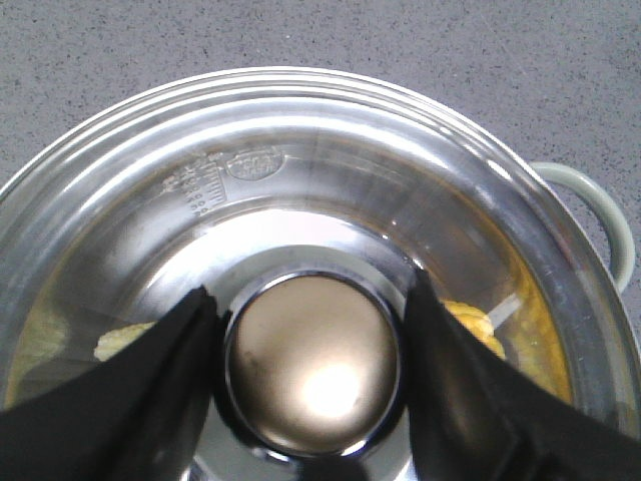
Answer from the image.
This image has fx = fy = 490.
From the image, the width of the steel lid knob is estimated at 0.04 m.
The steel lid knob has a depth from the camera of 0.10 m.
